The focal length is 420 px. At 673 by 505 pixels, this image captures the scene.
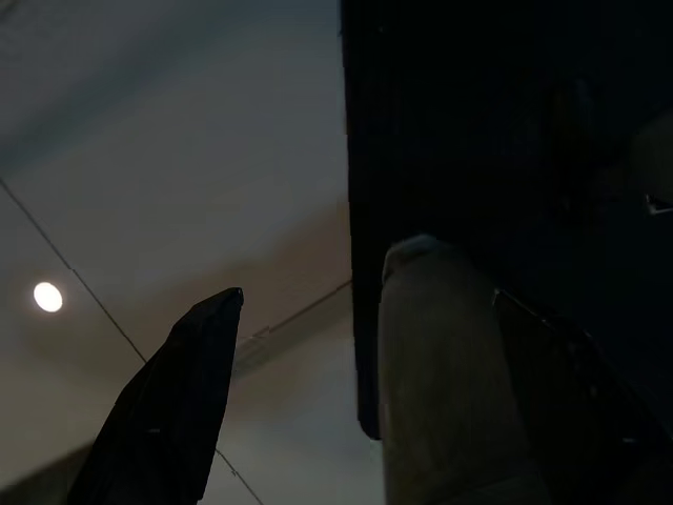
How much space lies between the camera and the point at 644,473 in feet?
0.209

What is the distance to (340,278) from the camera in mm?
645

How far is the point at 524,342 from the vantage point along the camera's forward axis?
9.5 cm

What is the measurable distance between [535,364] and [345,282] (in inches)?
21.91

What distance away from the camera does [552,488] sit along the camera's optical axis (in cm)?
8.1

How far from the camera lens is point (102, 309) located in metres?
0.693

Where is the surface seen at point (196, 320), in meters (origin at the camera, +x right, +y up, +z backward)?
(-0.030, -0.014, -0.088)

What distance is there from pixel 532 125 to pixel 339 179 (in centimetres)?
27.3

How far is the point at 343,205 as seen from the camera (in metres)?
0.623

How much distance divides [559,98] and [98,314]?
0.766 m

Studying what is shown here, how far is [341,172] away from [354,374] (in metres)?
0.321

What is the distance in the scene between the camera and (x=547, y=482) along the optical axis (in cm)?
8.3

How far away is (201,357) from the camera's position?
0.081 m

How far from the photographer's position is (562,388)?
3.09 inches

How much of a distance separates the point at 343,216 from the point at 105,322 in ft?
1.425

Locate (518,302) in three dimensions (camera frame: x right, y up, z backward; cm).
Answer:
(4.3, -1.2, -9.9)

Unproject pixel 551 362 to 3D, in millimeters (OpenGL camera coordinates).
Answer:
(43, -22, -83)

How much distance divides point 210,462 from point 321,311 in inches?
22.71
